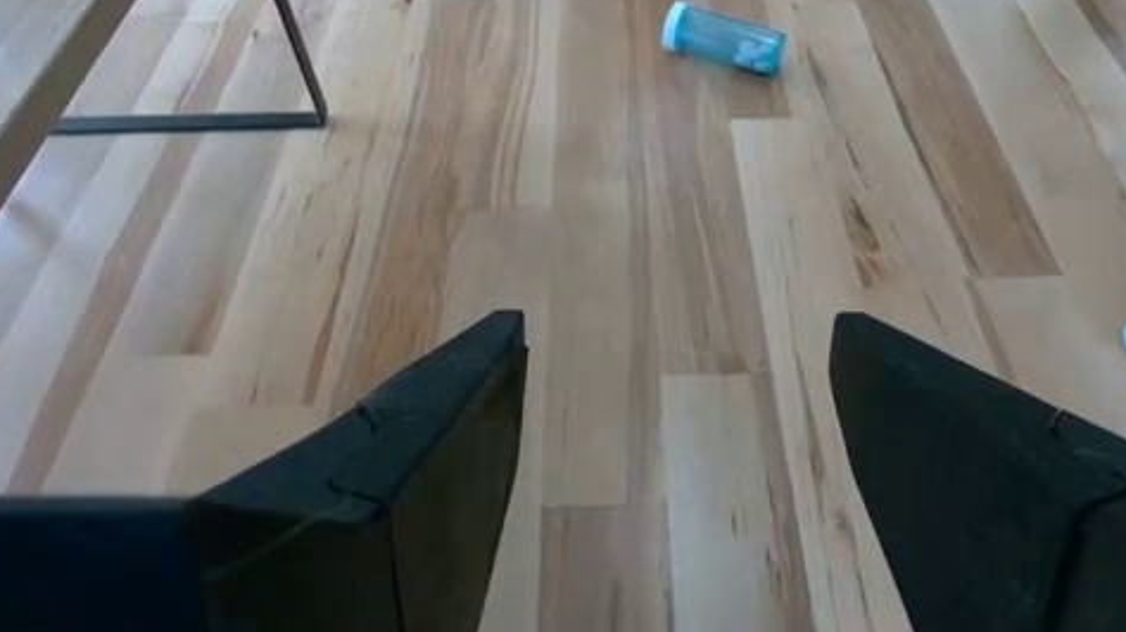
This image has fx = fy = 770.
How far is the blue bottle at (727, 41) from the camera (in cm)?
40.7
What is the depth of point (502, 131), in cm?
38.7
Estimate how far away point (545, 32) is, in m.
0.439
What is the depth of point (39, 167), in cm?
37.2
